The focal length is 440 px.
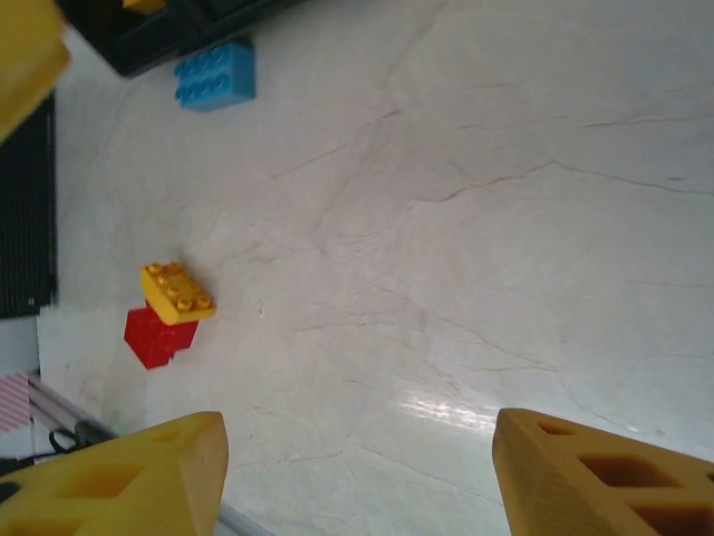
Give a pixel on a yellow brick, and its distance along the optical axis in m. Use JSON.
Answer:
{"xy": [176, 290], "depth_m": 0.332}

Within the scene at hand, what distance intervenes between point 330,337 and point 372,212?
0.08 m

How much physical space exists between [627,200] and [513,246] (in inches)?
1.80

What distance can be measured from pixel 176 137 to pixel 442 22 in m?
0.24

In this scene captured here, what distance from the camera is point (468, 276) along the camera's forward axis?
20.5cm

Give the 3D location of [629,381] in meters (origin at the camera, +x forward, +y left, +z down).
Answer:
(0.166, -0.106, 0.043)

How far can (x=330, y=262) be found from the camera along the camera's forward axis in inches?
10.21

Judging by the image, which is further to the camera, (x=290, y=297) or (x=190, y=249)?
(x=190, y=249)

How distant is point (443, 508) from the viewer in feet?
0.73

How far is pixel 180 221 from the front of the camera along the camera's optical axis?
0.36 meters

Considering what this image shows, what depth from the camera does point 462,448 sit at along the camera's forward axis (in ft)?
0.70

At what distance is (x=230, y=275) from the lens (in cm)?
32.4

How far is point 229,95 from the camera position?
0.28m

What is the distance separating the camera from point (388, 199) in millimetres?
230

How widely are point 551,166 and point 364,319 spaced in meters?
0.12

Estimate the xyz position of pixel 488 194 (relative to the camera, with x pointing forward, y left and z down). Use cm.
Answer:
(19.6, -6.1, -3.3)

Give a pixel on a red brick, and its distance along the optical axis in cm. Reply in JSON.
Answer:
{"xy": [151, 334], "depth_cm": 36.3}

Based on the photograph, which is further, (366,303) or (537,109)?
(366,303)

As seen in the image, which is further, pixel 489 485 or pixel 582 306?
pixel 489 485
